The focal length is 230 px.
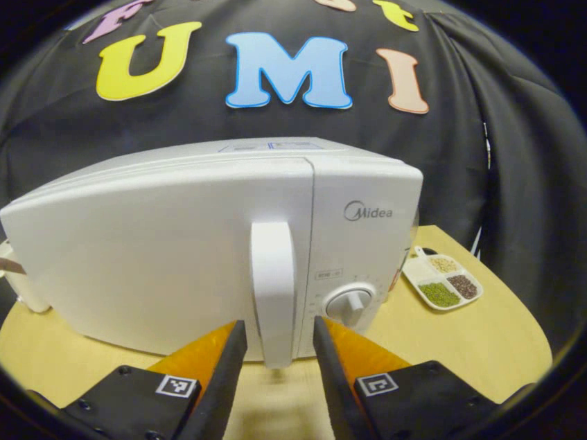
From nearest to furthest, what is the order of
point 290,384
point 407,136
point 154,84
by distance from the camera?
point 290,384
point 154,84
point 407,136

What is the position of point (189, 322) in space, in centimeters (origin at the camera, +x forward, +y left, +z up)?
(15.7, 8.9, -10.1)

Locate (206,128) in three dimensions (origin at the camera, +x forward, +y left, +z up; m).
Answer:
(0.537, 0.238, 0.295)

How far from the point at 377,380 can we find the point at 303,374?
212 mm

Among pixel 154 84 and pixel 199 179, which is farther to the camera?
pixel 154 84

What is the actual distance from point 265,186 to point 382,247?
9.3 centimetres

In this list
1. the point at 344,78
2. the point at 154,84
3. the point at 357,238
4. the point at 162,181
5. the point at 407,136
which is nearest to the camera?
the point at 162,181

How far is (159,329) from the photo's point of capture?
0.160m

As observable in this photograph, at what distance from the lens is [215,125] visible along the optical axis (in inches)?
21.24

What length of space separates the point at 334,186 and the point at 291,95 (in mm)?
571

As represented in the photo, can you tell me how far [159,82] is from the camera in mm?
417

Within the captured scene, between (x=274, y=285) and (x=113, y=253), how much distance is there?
12.0 cm

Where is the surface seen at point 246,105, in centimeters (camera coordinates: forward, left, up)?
(53.2, 12.4, 36.4)

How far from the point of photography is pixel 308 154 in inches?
5.68

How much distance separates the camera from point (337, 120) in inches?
23.57

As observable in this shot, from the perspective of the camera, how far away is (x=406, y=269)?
0.398m

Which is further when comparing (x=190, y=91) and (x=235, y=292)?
(x=190, y=91)

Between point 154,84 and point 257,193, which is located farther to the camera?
point 154,84

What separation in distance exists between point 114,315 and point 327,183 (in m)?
0.239

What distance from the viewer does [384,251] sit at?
14.6 centimetres

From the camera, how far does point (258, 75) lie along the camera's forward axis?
49.1cm

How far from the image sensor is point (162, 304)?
0.474ft

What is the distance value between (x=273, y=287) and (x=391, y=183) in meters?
0.097
